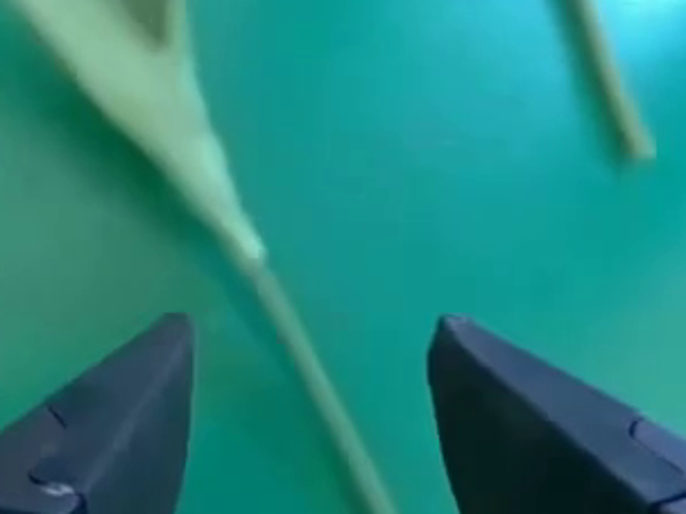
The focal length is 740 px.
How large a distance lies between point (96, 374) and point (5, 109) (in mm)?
83

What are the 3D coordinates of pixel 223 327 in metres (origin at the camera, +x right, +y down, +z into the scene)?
(-0.024, 0.014, 0.147)

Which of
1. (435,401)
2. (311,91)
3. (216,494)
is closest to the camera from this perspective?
(435,401)

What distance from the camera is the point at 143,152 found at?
0.485 ft

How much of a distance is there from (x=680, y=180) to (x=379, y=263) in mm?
93

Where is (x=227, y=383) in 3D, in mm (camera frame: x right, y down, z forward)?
(-23, 25, 144)

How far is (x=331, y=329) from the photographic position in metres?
0.156

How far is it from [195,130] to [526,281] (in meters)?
0.084

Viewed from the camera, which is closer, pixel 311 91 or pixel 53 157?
pixel 53 157

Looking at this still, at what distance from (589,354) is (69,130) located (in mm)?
127

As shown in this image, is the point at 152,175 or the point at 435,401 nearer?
the point at 435,401

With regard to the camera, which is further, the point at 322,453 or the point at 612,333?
the point at 612,333

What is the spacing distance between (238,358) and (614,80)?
0.130m

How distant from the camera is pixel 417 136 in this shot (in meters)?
0.177

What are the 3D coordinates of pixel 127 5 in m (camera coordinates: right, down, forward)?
(-0.046, -0.054, 0.150)

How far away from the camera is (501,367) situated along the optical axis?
3.54 inches

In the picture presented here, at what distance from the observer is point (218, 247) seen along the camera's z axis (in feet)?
0.492

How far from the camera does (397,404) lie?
0.158 metres

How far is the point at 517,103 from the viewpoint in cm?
19.1

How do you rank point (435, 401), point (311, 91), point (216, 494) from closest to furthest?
1. point (435, 401)
2. point (216, 494)
3. point (311, 91)

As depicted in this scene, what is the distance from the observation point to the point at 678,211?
20.4 centimetres

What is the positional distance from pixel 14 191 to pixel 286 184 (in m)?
0.057

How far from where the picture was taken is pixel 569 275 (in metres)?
0.184
